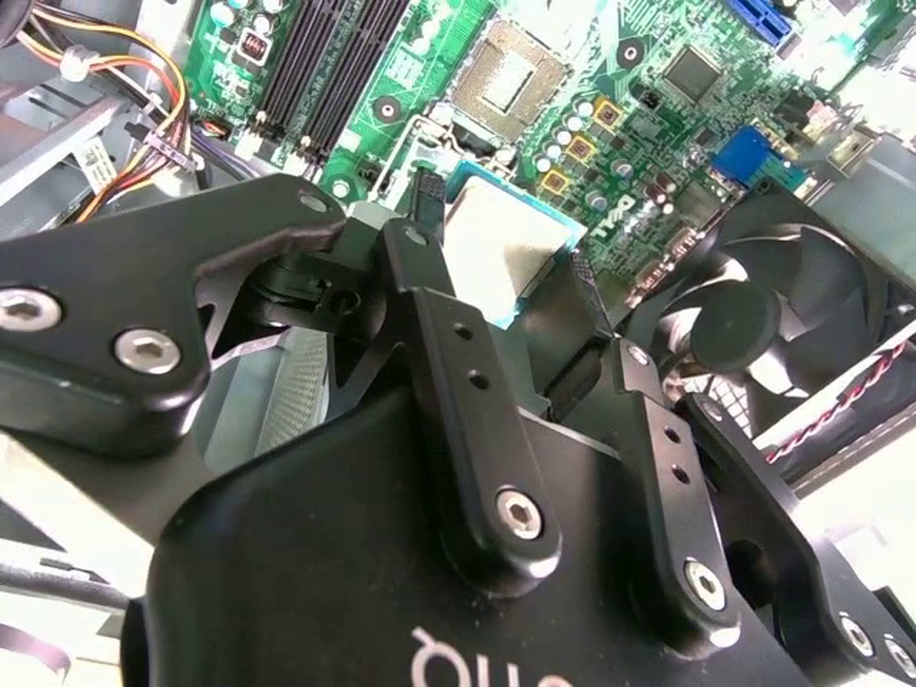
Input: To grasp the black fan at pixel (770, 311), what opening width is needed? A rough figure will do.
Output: about 67 mm
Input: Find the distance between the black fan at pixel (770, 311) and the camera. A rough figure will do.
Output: about 197 mm
